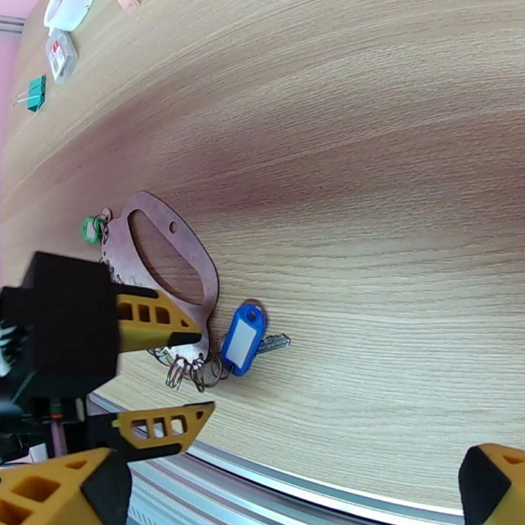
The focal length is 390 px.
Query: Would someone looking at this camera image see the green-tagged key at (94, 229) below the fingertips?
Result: No.
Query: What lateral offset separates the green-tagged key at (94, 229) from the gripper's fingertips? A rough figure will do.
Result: Left by 179 mm.
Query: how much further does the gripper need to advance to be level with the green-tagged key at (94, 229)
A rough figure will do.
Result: Approximately 245 mm.
